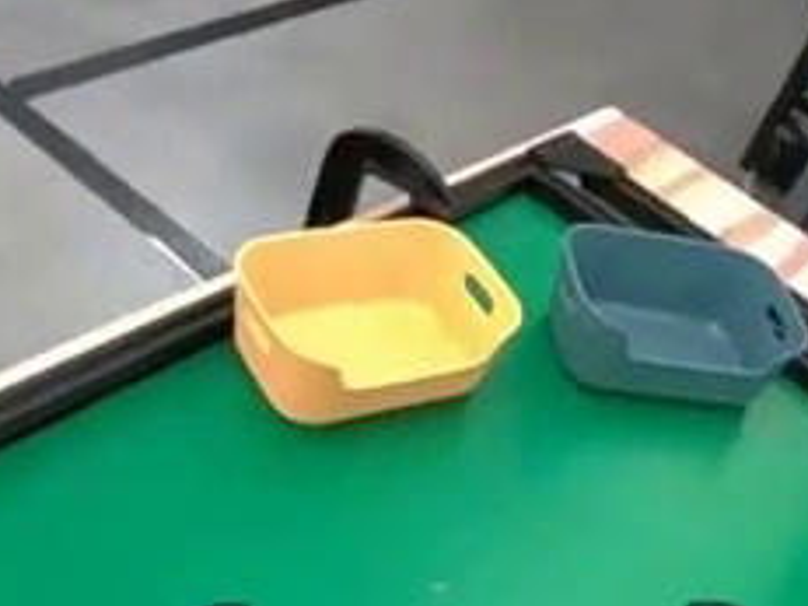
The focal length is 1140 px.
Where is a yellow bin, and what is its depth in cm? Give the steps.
Position in the image: (379, 313)
Edges: (235, 337), (516, 300)
Size in the image = sqrt((516 - 235)^2 + (337 - 300)^2) = 283 px
Actual size ≈ 17.0 cm
Distance = focal length * actual size / size in the image = 1140 * 17.0 / 283 = 68.5 cm
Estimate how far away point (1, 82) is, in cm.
244.3
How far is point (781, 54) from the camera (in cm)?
359.8
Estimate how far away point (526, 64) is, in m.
3.125
